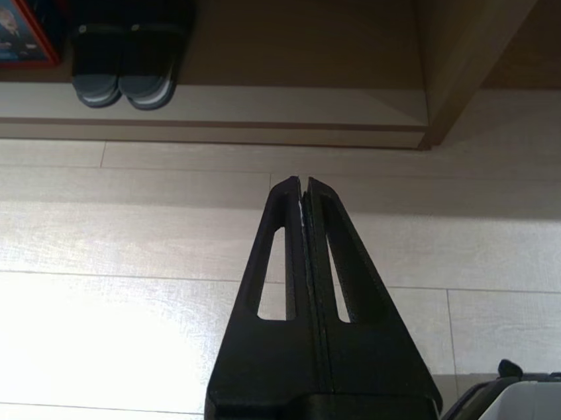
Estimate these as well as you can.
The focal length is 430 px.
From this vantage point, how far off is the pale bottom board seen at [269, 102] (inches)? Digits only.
28.7
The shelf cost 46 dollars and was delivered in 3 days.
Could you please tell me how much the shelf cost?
46 dollars
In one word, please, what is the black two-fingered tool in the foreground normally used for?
Gripping
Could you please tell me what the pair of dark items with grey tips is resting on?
They are resting on the bottom board of the shelf.
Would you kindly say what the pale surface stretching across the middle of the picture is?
A plank floor
